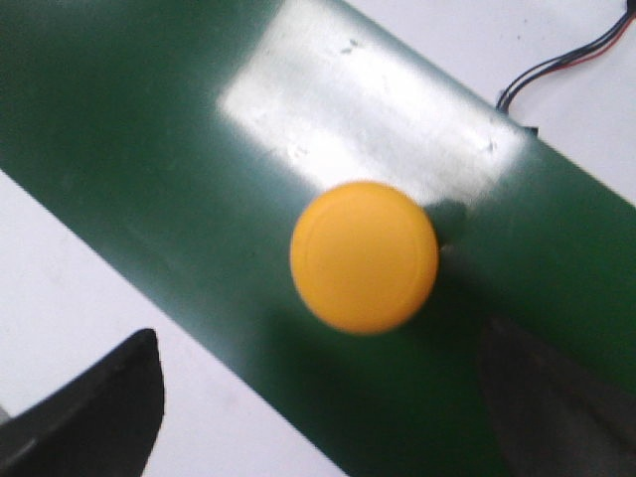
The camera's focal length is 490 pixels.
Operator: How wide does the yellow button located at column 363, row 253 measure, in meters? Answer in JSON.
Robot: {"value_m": 0.036}
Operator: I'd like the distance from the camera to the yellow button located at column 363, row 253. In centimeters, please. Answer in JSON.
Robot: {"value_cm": 11.6}
